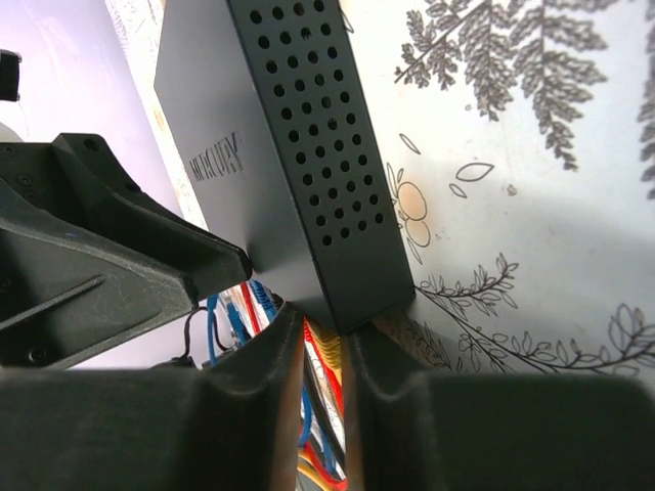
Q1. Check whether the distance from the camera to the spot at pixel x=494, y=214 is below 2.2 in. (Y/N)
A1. N

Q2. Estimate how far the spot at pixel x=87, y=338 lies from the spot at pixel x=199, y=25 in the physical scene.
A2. 5 in

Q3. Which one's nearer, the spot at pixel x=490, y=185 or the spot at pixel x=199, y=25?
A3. the spot at pixel x=490, y=185

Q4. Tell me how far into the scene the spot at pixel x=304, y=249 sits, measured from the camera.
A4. 4 in

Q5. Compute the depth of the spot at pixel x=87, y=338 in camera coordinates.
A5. 6 in

